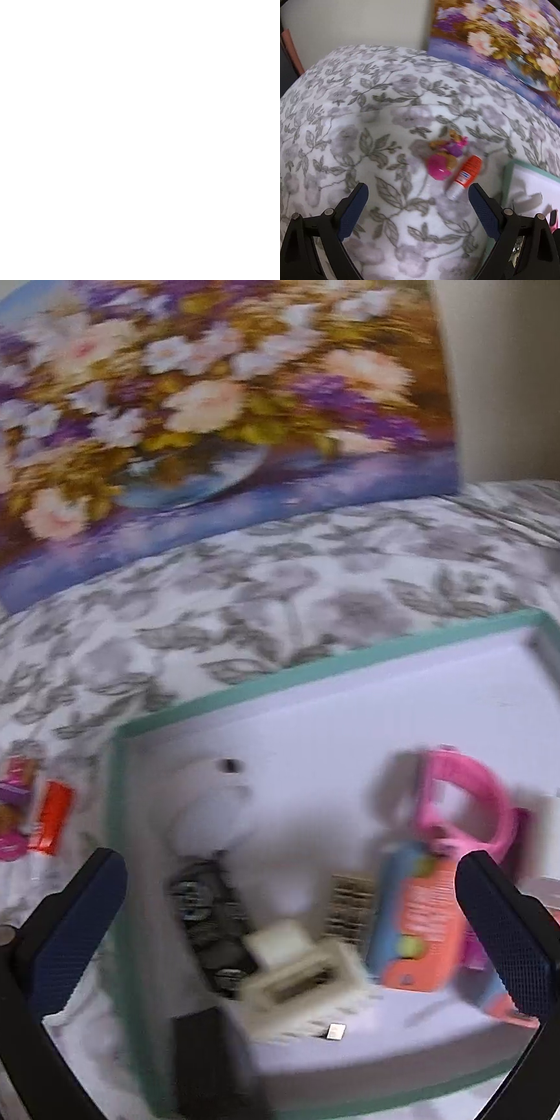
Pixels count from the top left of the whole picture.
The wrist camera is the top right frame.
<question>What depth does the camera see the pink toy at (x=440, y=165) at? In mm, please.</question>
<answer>168 millimetres</answer>
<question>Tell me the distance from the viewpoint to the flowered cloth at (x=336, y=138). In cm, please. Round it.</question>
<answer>22 centimetres</answer>
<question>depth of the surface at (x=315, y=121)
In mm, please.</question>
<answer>236 millimetres</answer>
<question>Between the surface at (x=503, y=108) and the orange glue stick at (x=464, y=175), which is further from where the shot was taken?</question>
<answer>the surface at (x=503, y=108)</answer>
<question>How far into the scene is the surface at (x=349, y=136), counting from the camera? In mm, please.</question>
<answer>220 millimetres</answer>
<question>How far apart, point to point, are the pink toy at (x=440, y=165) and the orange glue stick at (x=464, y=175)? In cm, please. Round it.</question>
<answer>4 centimetres</answer>
